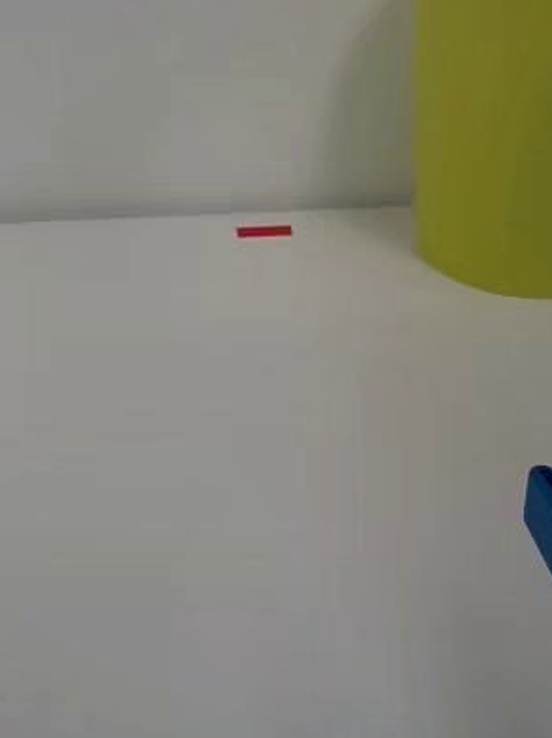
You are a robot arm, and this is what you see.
Depth reading at pixel (186, 333)? Report lengths in centimeters.
47.5 cm
Pixel (378, 727) and pixel (186, 333): distance? Report lengths in centimeters.
26.9 cm
How far does pixel (128, 436) lie from the point of view of this shot? Report lengths in centimeters.
38.9 cm
I need the actual distance from pixel (323, 646) to pixel (66, 710), not the on-screen one. Report lengths in centimeters.
9.5 cm
how far pixel (30, 181) from pixel (284, 228)
Report lengths in centimeters.
22.2 cm
How far away does pixel (323, 646) sit from the point where this was shot? Report lengths in centimeters.
29.2 cm
Say the depth of pixel (284, 228). Report lengths in centimeters.
61.6 cm
